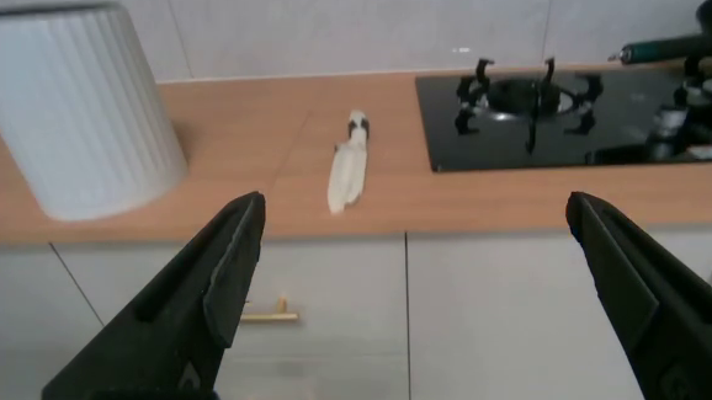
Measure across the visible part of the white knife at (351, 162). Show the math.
Actual size ≈ 3.5 cm
Edge pixels: (334, 160), (365, 165)
Size in the image = √((365 − 334)² + (165 − 160)²) = 31 px
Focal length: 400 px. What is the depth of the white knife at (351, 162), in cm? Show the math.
Distance = focal length × actual size ÷ size in the image = 400 × 3.5 ÷ 31 = 45.2 cm
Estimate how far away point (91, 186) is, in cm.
41.4
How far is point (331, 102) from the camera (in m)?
0.649
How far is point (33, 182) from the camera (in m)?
0.414
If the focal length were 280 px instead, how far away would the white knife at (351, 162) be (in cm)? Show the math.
Distance = focal length × actual size ÷ size in the image = 280 × 3.5 ÷ 31 = 31.6 cm
